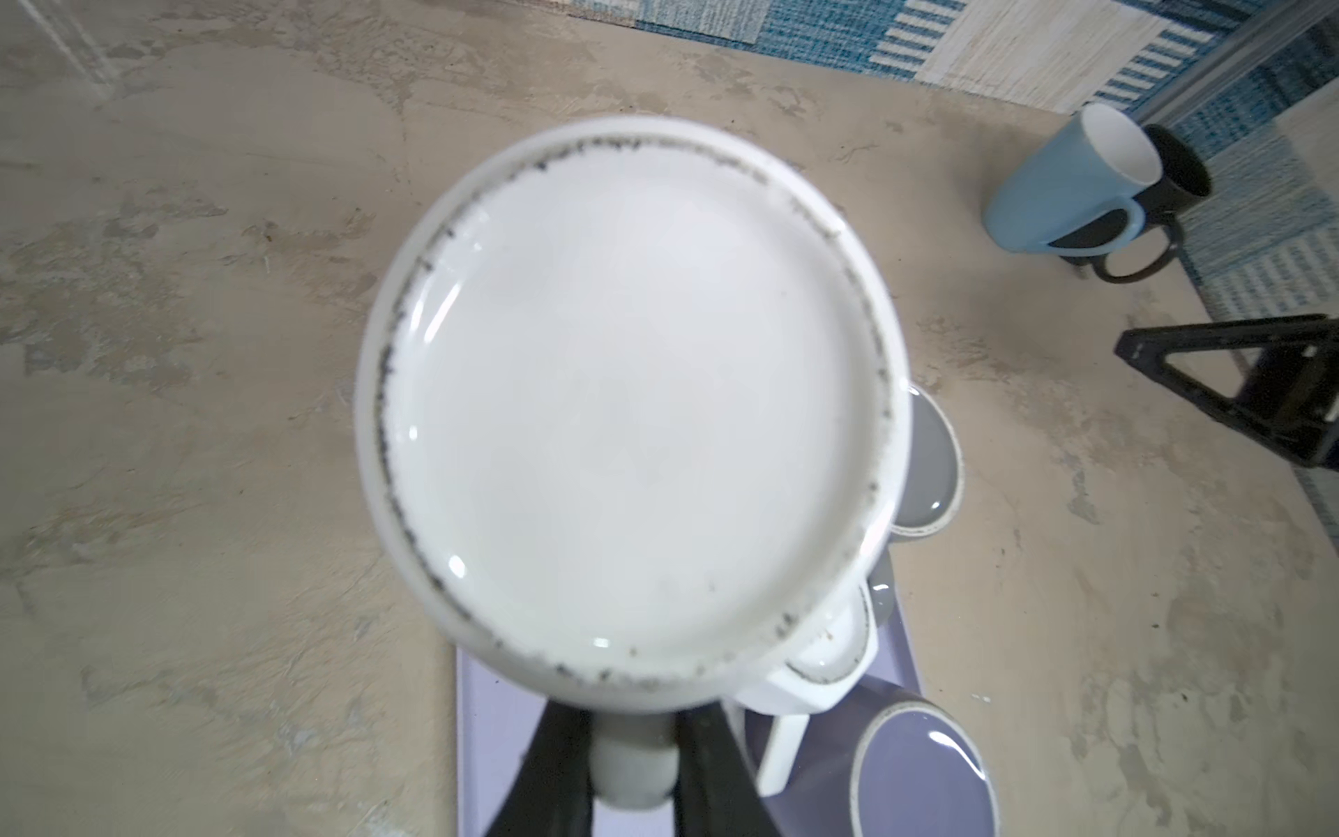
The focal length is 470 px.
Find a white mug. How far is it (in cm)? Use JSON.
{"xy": [634, 402], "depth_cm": 6.5}
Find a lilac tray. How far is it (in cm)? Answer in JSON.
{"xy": [499, 710], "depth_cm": 24.0}
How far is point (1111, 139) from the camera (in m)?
0.41
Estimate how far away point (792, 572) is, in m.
0.07
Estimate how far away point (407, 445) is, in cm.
6.2
